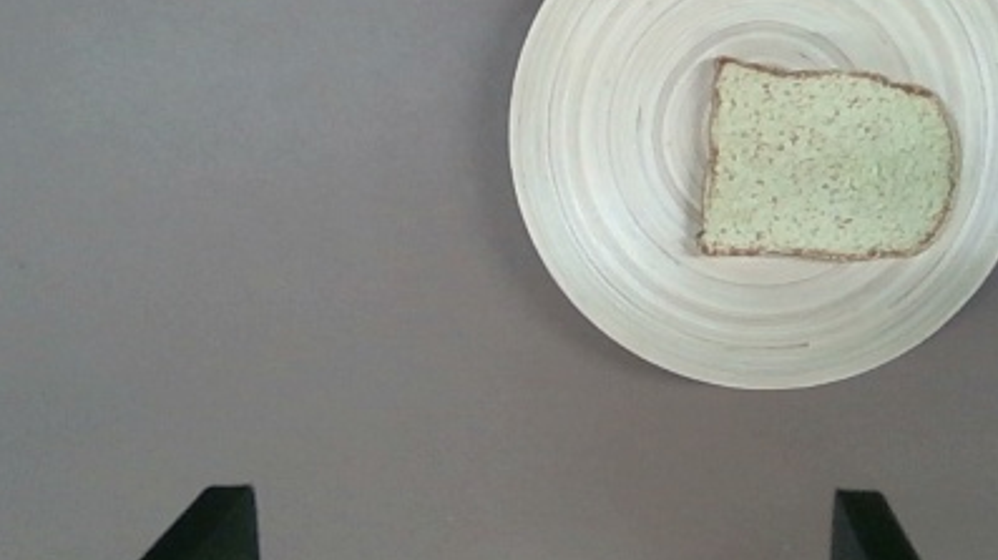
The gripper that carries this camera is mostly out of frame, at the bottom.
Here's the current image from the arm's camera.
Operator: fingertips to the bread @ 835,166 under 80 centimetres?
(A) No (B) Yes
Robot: B
